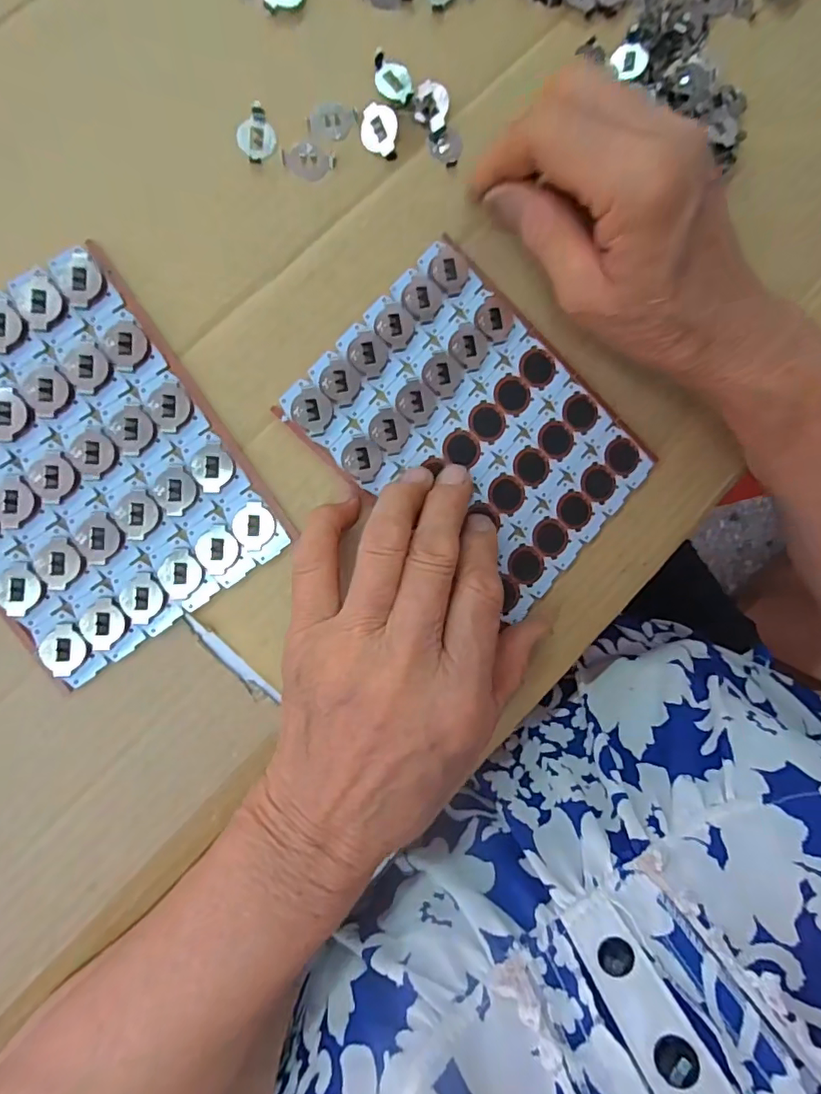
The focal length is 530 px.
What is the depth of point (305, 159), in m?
0.23
